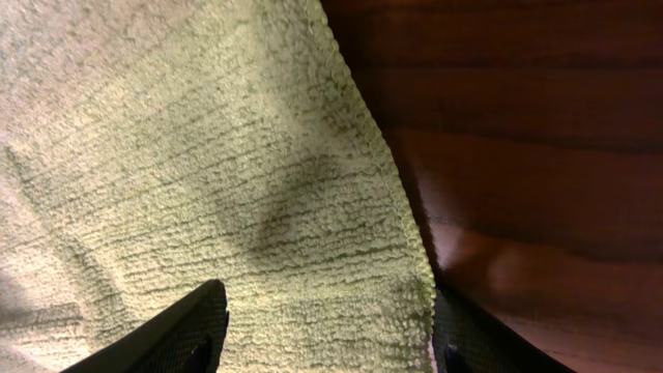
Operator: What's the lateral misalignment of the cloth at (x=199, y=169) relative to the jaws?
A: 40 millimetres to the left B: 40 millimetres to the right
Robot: A
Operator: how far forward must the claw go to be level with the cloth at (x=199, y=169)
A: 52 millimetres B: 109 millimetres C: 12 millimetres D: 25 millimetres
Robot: D
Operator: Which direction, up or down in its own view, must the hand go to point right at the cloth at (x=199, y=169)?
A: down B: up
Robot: B
